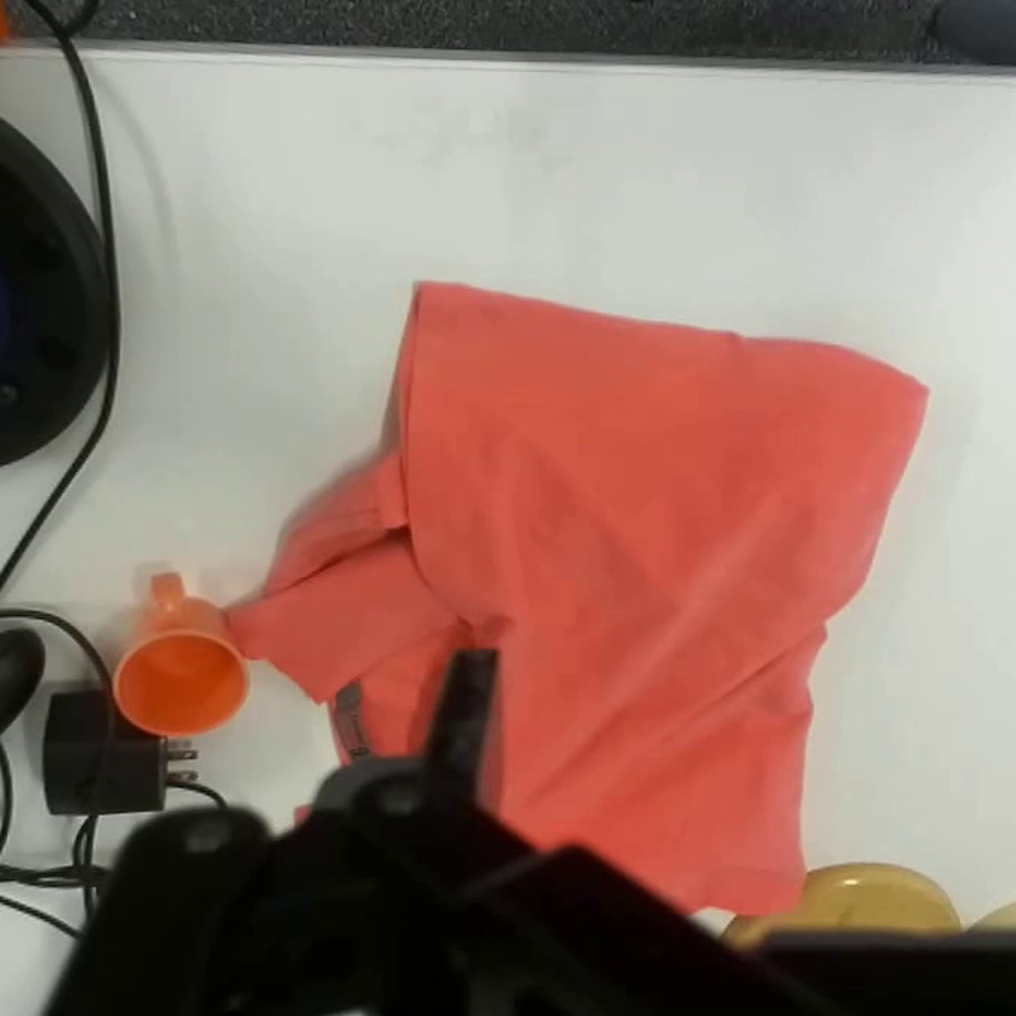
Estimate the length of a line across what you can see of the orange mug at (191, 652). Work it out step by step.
True span: about 6.5 cm
Endpoints: (160, 736), (211, 602)
Span in the image = sqrt((211 - 160)^2 + (736 - 602)^2) = 143 px
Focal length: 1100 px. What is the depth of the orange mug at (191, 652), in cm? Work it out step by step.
Distance from the camera = focal length * true span / span in the image = 1100 * 6.5 / 143 = 50.0 cm
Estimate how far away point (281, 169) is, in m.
0.435
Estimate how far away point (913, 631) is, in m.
0.601
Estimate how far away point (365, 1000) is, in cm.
11.7
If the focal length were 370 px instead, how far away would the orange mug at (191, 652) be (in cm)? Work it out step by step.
Distance from the camera = focal length * true span / span in the image = 370 * 6.5 / 143 = 16.8 cm
